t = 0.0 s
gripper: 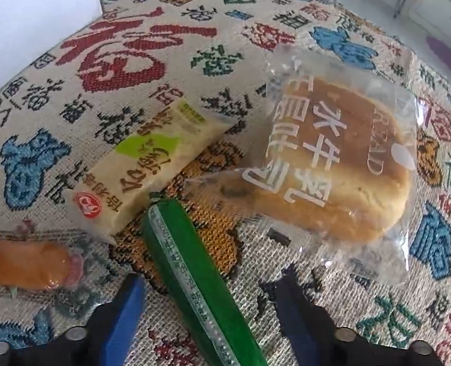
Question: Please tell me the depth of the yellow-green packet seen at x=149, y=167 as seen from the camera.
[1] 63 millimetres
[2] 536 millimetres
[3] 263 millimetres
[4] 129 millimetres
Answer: [4]

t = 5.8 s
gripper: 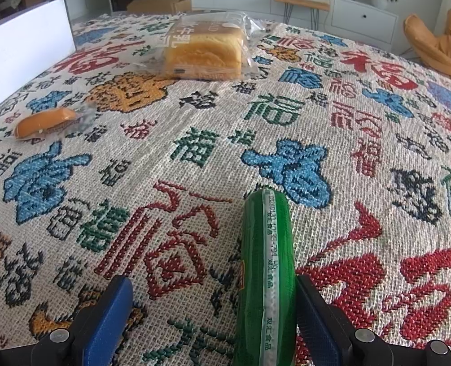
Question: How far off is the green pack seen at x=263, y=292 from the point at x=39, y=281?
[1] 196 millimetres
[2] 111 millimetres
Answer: [2]

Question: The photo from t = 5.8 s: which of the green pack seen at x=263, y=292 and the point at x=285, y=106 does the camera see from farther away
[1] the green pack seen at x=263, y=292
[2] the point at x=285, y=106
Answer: [2]

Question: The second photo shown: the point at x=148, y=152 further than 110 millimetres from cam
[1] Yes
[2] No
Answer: [1]

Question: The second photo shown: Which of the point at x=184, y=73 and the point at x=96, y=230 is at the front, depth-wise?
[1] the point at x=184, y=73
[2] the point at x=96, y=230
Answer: [2]

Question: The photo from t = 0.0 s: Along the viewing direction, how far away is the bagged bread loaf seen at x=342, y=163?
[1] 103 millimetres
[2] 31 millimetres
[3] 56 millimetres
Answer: [1]

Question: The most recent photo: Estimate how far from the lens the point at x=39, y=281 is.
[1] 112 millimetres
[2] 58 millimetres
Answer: [1]

